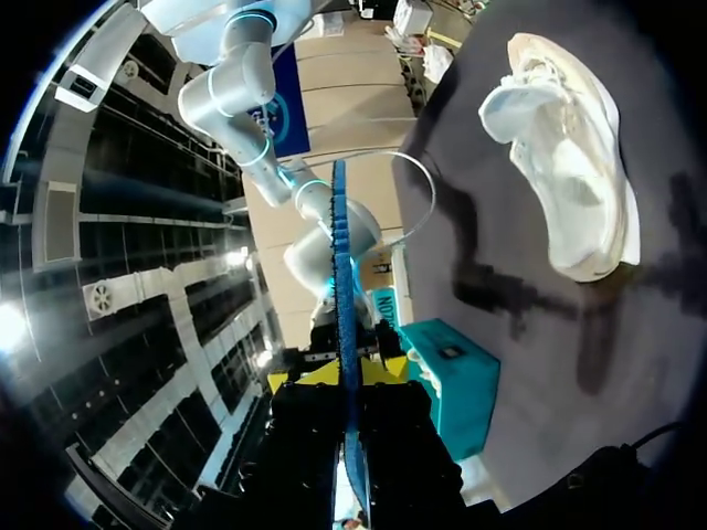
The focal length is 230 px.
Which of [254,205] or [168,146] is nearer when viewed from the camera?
[254,205]

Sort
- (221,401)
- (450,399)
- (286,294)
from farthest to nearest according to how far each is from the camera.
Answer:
1. (221,401)
2. (286,294)
3. (450,399)

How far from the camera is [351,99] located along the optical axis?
1.901 m

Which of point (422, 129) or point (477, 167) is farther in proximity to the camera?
point (422, 129)

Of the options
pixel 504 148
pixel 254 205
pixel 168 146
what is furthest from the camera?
pixel 168 146

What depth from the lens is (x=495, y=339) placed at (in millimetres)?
402

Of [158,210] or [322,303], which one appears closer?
[322,303]

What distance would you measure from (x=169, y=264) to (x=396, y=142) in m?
5.221

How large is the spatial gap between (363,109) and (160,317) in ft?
17.367

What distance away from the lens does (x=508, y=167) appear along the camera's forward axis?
290 mm

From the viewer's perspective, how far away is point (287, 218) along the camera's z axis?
2162mm

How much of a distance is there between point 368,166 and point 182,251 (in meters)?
5.029

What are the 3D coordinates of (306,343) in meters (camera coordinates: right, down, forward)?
(-0.528, 0.865, 2.626)

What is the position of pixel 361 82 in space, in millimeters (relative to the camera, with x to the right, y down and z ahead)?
(108, -1967, 1854)

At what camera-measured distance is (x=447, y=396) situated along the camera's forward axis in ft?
1.233

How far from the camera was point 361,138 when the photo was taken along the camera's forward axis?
6.492 ft

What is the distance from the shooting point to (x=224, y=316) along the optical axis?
5.856 metres

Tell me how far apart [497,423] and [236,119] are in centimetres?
85.3

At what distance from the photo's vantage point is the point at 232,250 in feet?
21.521

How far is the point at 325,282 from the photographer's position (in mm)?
416

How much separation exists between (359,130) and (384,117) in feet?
1.092

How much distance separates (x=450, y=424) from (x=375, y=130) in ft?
7.581

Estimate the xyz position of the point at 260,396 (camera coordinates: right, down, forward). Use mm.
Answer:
(-3039, 4213, 6544)
